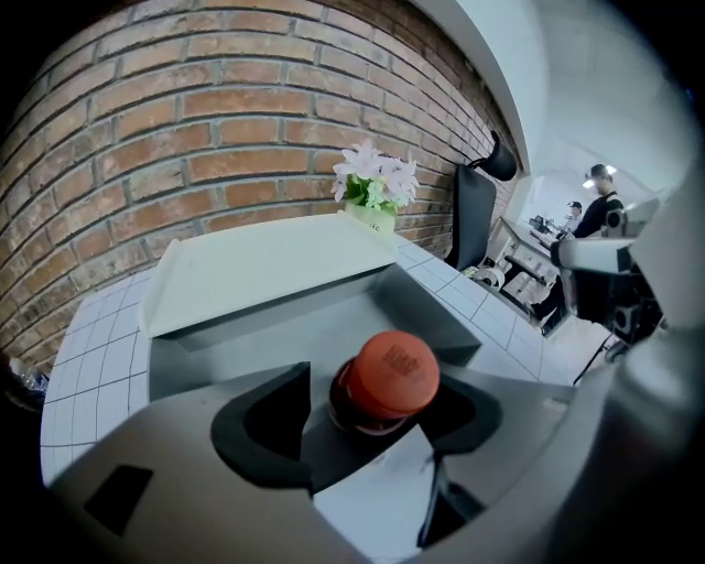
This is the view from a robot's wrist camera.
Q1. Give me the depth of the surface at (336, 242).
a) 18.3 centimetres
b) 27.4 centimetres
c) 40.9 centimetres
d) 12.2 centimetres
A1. a) 18.3 centimetres

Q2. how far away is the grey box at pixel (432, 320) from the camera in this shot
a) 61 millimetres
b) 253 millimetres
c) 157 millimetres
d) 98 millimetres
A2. c) 157 millimetres

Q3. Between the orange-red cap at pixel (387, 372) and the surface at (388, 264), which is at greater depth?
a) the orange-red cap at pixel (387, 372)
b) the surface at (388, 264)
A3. b) the surface at (388, 264)

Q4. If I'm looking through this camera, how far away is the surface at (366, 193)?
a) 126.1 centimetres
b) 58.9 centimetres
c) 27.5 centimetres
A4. c) 27.5 centimetres

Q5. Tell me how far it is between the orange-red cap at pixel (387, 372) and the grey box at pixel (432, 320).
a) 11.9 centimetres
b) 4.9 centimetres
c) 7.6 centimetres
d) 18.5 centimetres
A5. a) 11.9 centimetres

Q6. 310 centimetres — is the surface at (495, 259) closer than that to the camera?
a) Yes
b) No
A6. a) Yes

